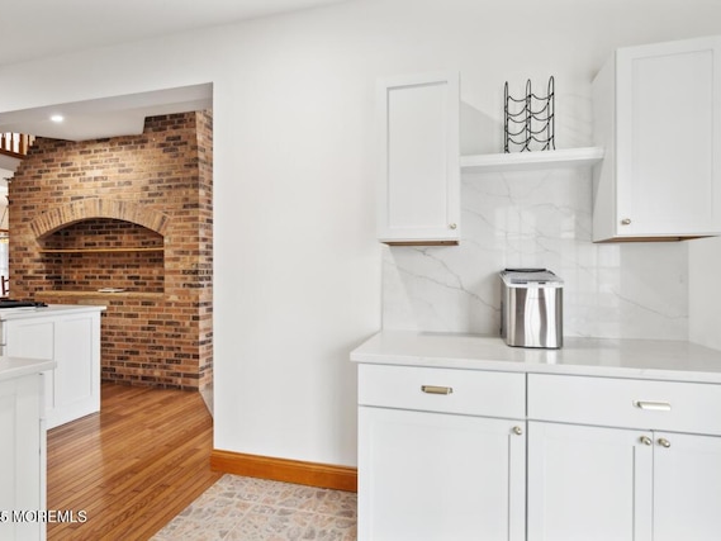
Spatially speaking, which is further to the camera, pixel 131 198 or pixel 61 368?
pixel 131 198

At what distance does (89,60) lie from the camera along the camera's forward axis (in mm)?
2960

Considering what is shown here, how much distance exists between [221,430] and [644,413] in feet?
7.22

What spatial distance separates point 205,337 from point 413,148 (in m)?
3.59

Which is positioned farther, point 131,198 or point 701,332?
point 131,198

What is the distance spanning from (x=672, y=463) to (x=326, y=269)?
172 cm

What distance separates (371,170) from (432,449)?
4.71ft

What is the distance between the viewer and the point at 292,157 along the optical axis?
2.52m

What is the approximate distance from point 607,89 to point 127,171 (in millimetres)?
4728

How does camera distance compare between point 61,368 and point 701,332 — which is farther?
point 61,368

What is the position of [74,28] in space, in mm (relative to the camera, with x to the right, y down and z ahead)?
(-1743, -1473, 2699)

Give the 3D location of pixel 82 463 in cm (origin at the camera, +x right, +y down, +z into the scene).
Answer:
(-172, 119, 275)

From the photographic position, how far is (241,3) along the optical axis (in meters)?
2.43

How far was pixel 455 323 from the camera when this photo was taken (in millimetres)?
2265

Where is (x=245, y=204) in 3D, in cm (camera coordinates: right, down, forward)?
(-68, -39, 262)

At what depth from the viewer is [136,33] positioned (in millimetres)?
2742

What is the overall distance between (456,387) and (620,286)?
3.40 feet

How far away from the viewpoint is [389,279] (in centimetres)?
236

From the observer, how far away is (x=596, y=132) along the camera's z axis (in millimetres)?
2052

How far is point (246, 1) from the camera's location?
2421mm

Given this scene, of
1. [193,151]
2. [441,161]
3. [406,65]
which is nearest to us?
[441,161]

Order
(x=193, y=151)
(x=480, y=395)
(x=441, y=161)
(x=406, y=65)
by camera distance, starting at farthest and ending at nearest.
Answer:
(x=193, y=151)
(x=406, y=65)
(x=441, y=161)
(x=480, y=395)

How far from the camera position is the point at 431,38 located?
231 centimetres
